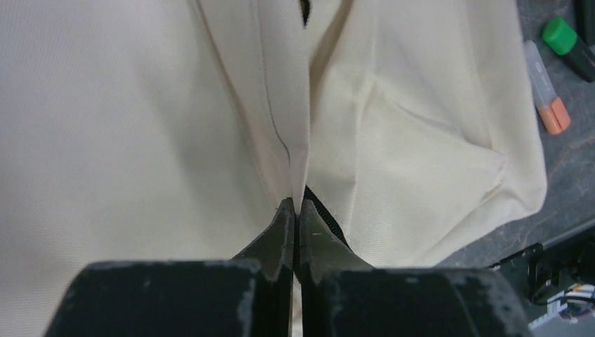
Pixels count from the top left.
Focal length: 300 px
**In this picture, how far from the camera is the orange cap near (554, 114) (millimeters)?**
Its depth is about 339 mm.

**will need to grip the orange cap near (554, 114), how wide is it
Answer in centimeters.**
Probably around 2.7 cm.

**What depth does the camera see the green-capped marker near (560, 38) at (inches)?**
Roughly 12.5 in from the viewpoint.

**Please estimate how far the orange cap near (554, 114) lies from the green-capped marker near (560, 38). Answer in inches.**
Roughly 3.1 in.

